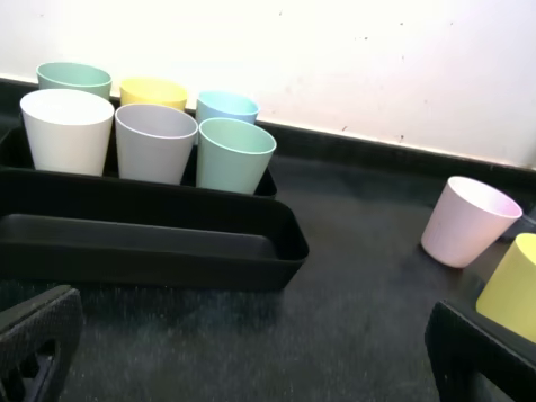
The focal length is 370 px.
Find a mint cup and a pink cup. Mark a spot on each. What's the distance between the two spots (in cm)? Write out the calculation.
Mint cup: at (224, 158), depth ~ 33.0 cm
Pink cup: at (474, 214), depth ~ 36.6 cm
Offset across the image ~ 25.7 cm
Depth offset = 36.6 - 33.0 = 3.6 cm
Straight-line distance = sqrt(offset across the image**2 + depth offset**2) = sqrt(25.7**2 + 3.6**2) = 26.0 cm
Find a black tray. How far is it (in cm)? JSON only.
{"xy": [48, 225], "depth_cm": 31.5}
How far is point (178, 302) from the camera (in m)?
0.283
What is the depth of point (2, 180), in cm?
29.5
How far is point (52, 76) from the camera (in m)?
0.393
